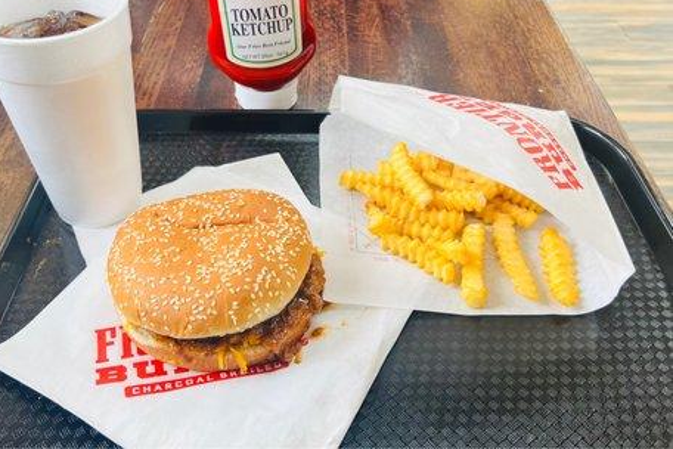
In real life, the sesame seed bun seen at <208, 263> is about 11.5 cm long.
The segment joining the white styrofoam cup seen at <67, 89> and the sesame seed bun seen at <208, 263> has a length of 12.6 cm.
